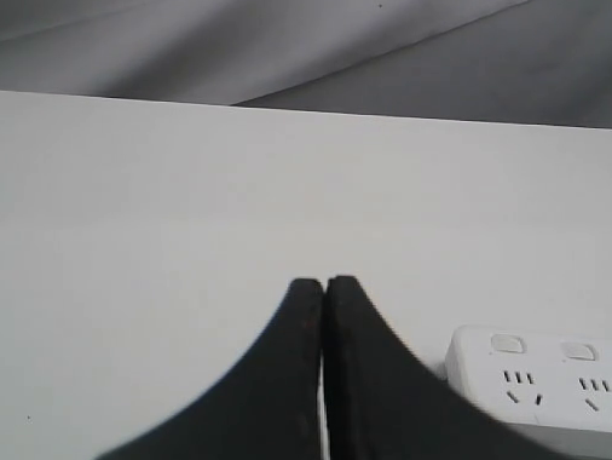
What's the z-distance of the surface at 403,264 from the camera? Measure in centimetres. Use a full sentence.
The surface at 403,264 lies at roughly 45.9 cm from the camera.
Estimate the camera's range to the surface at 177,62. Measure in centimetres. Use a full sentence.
The range from the camera to the surface at 177,62 is 84.4 cm.
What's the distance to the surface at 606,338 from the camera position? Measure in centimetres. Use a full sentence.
The depth of the surface at 606,338 is 40.7 cm.
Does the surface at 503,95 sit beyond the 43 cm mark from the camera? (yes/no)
Yes.
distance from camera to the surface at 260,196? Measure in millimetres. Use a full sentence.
The surface at 260,196 appears at a camera distance of 527 mm.
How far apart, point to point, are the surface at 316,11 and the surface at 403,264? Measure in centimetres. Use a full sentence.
The segment joining the surface at 316,11 and the surface at 403,264 has a length of 49.9 cm.
